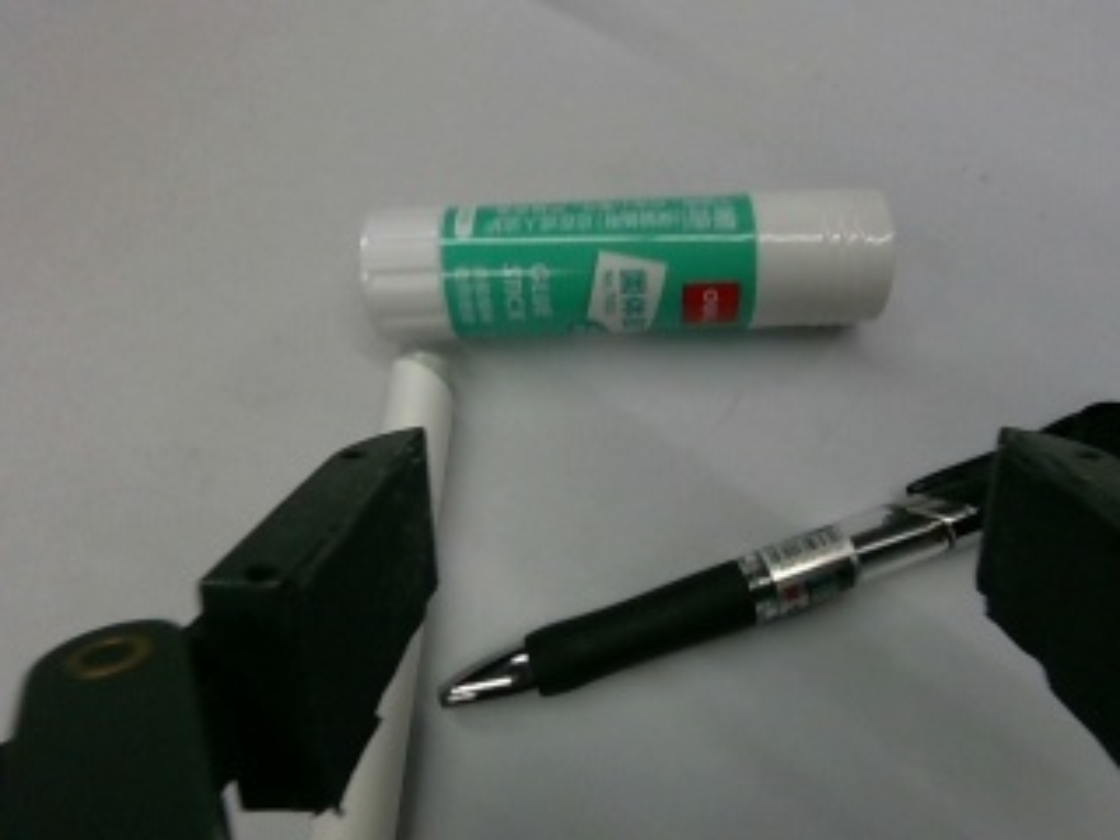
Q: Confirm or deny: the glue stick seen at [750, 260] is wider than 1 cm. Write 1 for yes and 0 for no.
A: 1
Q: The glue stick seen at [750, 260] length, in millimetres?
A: Roughly 95 mm.
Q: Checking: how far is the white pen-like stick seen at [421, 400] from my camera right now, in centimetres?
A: Roughly 14.0 cm.
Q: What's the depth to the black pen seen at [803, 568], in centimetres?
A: Roughly 12.9 cm.
